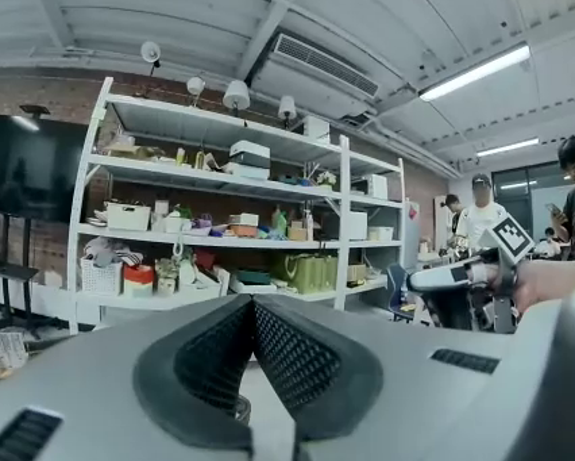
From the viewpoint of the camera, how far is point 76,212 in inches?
31.17

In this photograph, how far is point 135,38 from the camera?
3.691 ft

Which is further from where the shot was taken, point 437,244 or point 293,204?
point 437,244

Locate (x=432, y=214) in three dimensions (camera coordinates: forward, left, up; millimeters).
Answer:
(4268, -3315, 266)

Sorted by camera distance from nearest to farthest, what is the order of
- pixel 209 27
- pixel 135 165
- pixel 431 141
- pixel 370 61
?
pixel 135 165
pixel 209 27
pixel 370 61
pixel 431 141

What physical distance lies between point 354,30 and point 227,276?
2.35m

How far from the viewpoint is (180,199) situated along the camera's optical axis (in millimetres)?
1656

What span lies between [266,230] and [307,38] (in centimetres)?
186.0

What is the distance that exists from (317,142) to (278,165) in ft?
2.03

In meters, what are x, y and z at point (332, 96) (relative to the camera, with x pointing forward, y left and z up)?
(1.974, -0.550, 1.464)

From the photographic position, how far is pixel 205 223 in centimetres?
130.1

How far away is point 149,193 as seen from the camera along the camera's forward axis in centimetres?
150.6

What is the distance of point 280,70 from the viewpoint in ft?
5.16

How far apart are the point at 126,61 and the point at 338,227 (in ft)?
9.11

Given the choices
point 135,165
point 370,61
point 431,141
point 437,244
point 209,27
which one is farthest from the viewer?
point 437,244

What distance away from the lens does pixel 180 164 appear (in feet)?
4.29

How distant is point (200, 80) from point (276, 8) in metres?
0.81

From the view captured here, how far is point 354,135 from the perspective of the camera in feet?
9.24

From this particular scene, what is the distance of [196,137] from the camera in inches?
60.12

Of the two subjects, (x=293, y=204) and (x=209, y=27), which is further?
(x=293, y=204)

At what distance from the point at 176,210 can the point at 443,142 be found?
4.78 m

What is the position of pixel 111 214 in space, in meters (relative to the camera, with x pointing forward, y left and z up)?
(0.879, 0.964, 0.056)

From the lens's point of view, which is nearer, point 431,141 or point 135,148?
point 135,148
